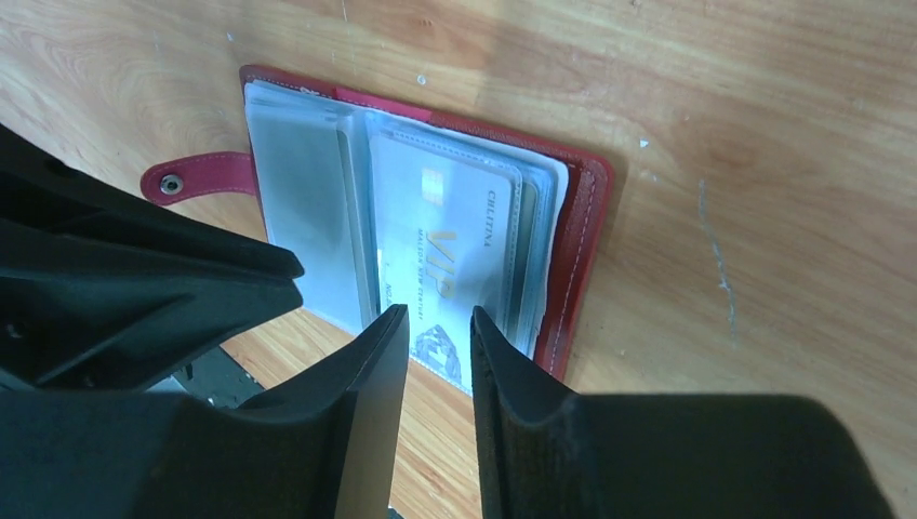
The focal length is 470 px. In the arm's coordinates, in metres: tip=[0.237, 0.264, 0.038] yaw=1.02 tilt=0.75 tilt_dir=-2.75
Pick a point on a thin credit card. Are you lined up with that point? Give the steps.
Thin credit card: at (443, 200)
Going straight down, the gripper lands at: (456, 303)
Error right in the picture ≈ -0.004 m
Error up in the picture ≈ 0.036 m
Picture right, in the arm's axes = (cos(yaw), sin(yaw)) = (cos(1.02), sin(1.02)) = (0.523, 0.852)
Picture up, in the arm's axes = (-sin(yaw), cos(yaw)) = (-0.852, 0.523)
Move = error right * picture right + error up * picture up = -0.004 * (0.523, 0.852) + 0.036 * (-0.852, 0.523) = (-0.033, 0.015) m
New position = tip + move = (0.237, 0.264) + (-0.033, 0.015) = (0.204, 0.279) m
Length of the move = sqrt((-0.033)^2 + 0.015^2) = 0.036 m
Lined up (within 0.02 m)? 0.036 >= 0.02, so no
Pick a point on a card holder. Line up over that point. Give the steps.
Card holder: at (214, 172)
Going straight down, the gripper lands at: (456, 303)
Error right in the picture ≈ -0.138 m
Error up in the picture ≈ 0.023 m
Picture right, in the arm's axes = (cos(yaw), sin(yaw)) = (cos(1.02), sin(1.02)) = (0.523, 0.852)
Picture up, in the arm's axes = (-sin(yaw), cos(yaw)) = (-0.852, 0.523)
Move = error right * picture right + error up * picture up = -0.138 * (0.523, 0.852) + 0.023 * (-0.852, 0.523) = (-0.092, -0.106) m
New position = tip + move = (0.237, 0.264) + (-0.092, -0.106) = (0.145, 0.158) m
Length of the move = sqrt((-0.092)^2 + (-0.106)^2) = 0.140 m
Lined up before the move (within 0.02 m)? 0.140 >= 0.02, so no
